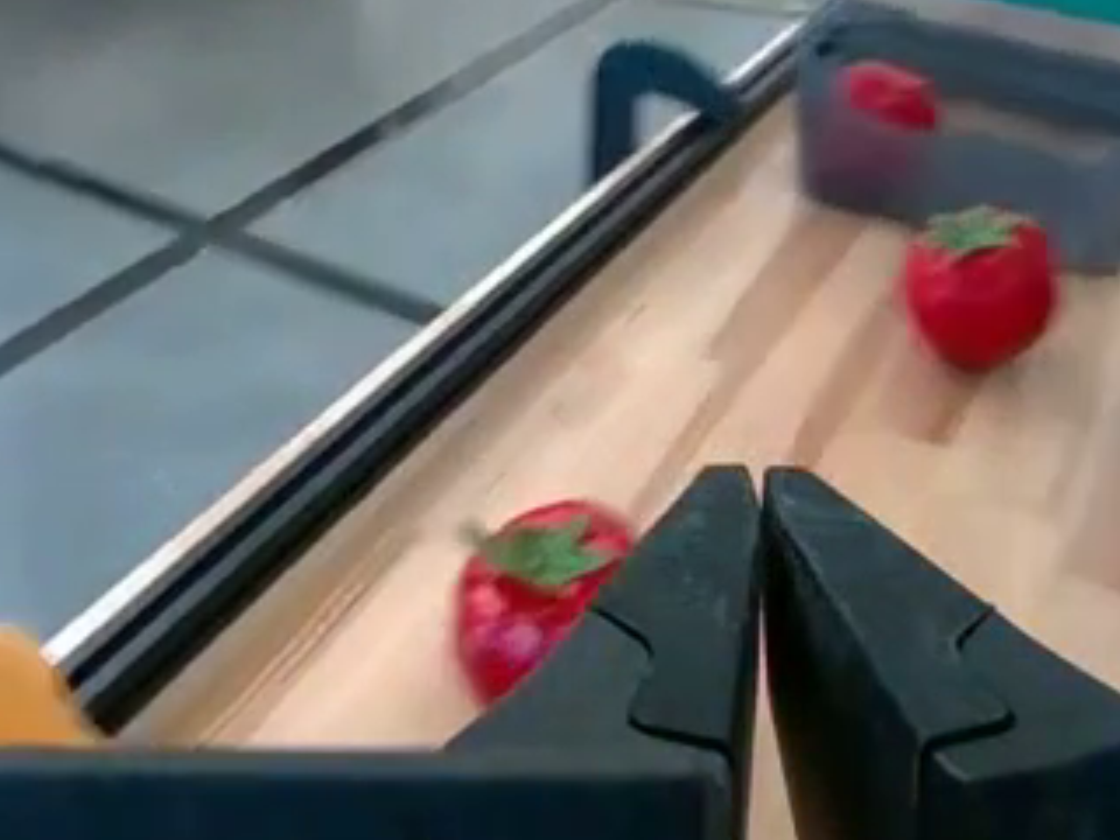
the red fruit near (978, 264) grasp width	0.062 metres
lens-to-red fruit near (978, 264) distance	0.468 metres
